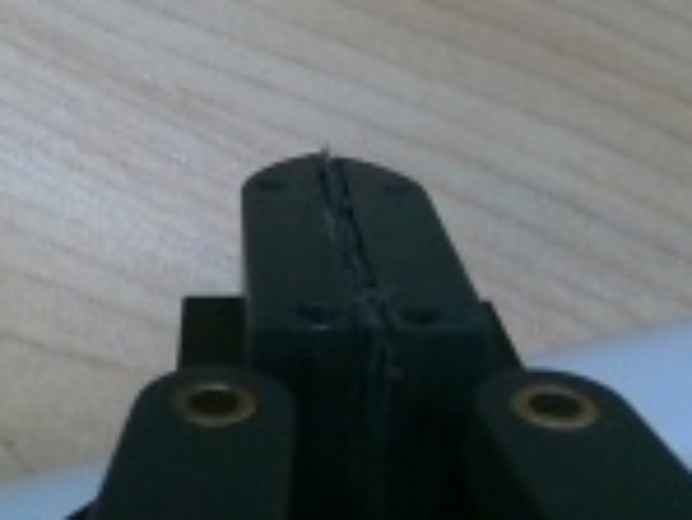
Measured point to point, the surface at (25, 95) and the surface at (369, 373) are 80 millimetres apart.
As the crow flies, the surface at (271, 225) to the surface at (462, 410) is 24 millimetres.
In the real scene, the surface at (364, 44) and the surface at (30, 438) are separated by 69 millimetres, point to point.
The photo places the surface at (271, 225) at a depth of 92 millimetres.
